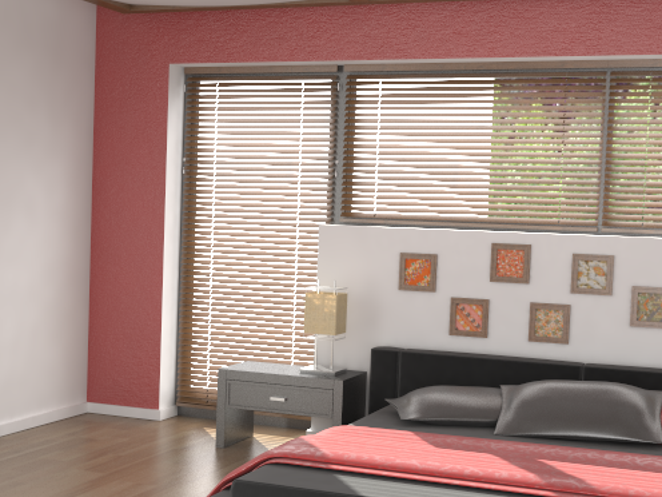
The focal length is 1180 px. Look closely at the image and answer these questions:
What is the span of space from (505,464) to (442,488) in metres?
0.34

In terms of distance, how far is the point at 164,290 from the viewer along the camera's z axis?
697 centimetres

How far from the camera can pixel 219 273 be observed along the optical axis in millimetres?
7026

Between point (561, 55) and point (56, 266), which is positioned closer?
point (561, 55)

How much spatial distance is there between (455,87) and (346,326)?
56.2 inches

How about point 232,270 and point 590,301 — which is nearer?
point 590,301

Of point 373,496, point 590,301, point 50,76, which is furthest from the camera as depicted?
point 50,76

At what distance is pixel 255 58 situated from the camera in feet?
22.1

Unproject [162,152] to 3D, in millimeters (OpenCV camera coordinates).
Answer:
(-993, -561, 6927)

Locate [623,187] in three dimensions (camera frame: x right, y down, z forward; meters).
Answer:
(1.51, -0.31, 6.26)

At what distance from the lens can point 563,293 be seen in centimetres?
608

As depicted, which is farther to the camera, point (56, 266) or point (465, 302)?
point (56, 266)

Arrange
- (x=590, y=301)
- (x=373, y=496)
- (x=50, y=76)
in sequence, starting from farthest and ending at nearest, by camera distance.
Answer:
(x=50, y=76), (x=590, y=301), (x=373, y=496)

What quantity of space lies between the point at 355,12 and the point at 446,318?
1.73 m

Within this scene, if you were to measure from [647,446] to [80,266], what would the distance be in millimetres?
3463

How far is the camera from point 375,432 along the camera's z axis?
5.07 m

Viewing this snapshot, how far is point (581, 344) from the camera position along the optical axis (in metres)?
6.06

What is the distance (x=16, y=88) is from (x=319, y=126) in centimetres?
171

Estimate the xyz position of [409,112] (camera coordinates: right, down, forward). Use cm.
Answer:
(43, -75, 663)

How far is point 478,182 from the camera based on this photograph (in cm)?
648

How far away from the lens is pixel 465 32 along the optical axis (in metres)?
6.33

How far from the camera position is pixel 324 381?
6.04 m

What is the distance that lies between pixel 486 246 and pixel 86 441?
2355 millimetres
